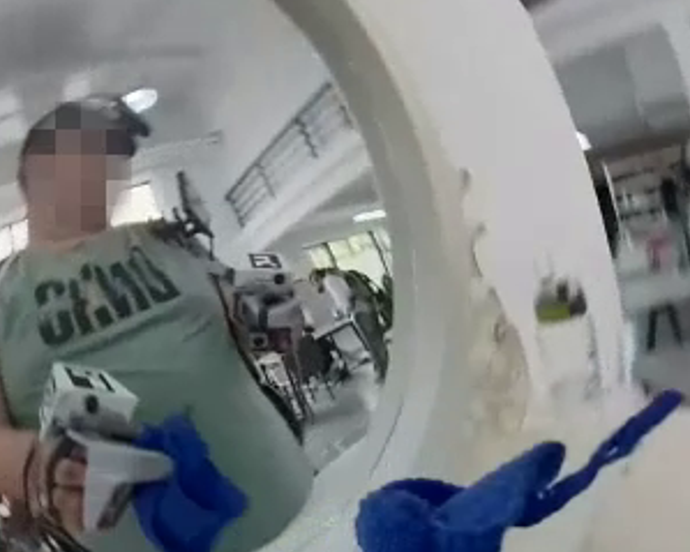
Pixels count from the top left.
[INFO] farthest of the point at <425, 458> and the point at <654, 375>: The point at <654, 375>.
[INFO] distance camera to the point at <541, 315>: 0.349 m.
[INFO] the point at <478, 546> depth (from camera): 0.062 m.
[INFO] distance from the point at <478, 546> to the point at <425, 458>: 0.209 m.
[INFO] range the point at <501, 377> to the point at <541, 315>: 0.086 m.
